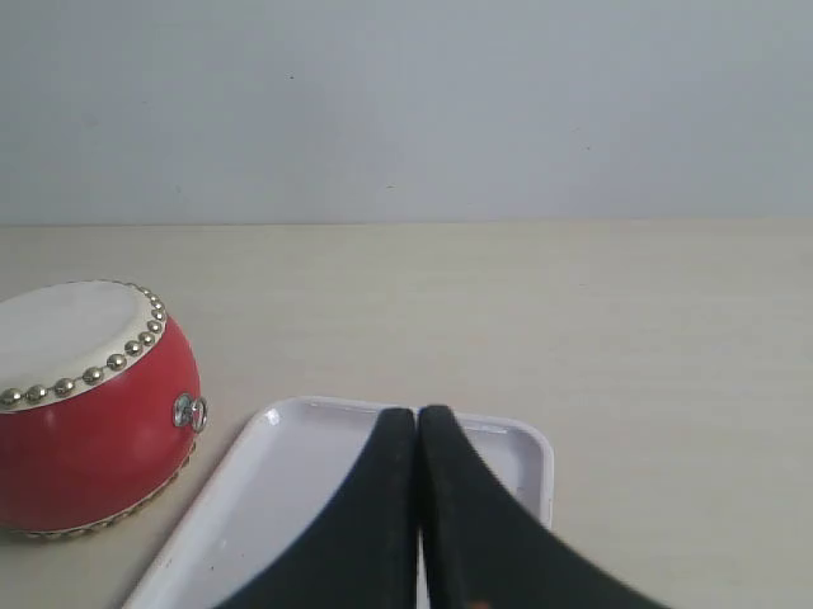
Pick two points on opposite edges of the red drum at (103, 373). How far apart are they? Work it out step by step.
Physical size ≈ 14.0 cm
Edges: (103, 282), (103, 527)
Size in the image = 527 - 282 = 245 px
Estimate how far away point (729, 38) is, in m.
0.573
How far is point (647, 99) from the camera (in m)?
0.612
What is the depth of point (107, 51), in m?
0.661
